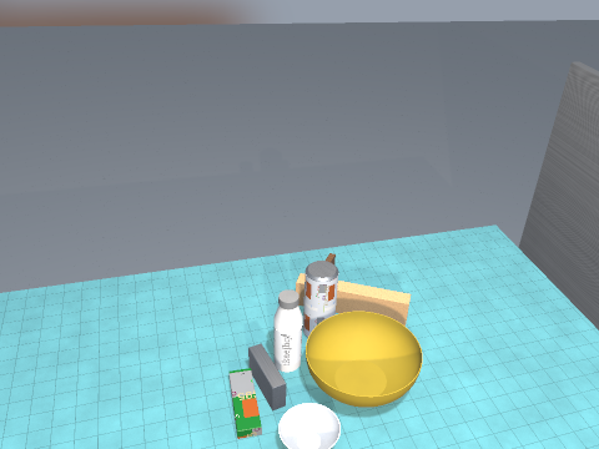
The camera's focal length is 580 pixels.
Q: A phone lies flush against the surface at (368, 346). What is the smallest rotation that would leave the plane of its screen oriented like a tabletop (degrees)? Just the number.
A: 38
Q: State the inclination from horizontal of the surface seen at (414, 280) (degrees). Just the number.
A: 0
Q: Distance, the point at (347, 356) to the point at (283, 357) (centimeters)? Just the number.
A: 11
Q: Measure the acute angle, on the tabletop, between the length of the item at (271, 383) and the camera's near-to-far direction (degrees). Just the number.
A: 27
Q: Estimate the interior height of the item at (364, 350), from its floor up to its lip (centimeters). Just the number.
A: 6
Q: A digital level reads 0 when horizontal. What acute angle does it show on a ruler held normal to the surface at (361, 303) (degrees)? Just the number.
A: 0
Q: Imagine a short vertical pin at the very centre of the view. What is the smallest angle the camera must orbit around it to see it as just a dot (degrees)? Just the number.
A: 57
